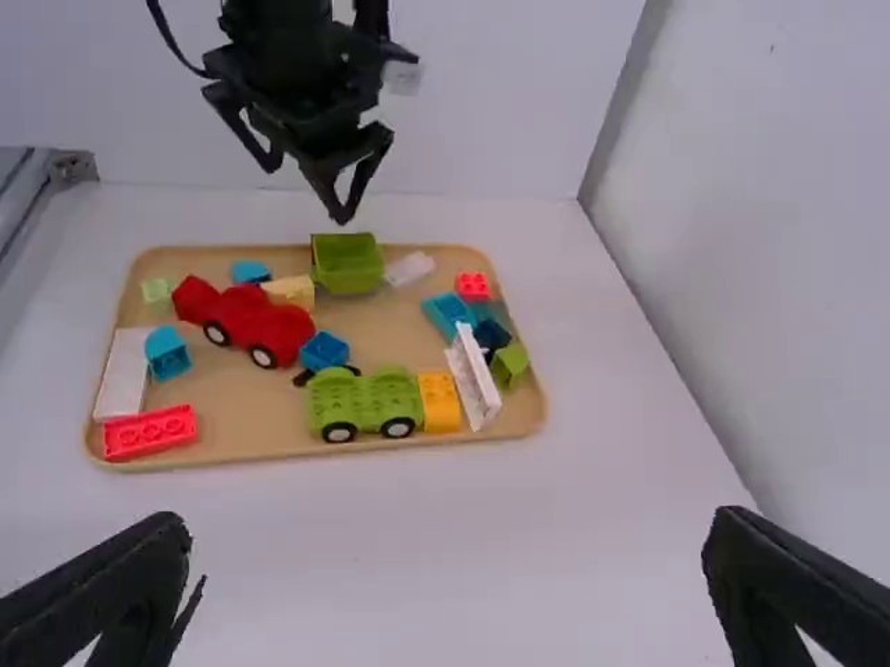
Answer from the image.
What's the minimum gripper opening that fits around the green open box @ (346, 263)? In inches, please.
2.7

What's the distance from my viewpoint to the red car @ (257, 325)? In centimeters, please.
48.3

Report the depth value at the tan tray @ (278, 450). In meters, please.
0.432

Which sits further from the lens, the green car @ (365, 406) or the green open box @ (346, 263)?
green open box

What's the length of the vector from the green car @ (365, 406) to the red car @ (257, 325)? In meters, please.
0.124

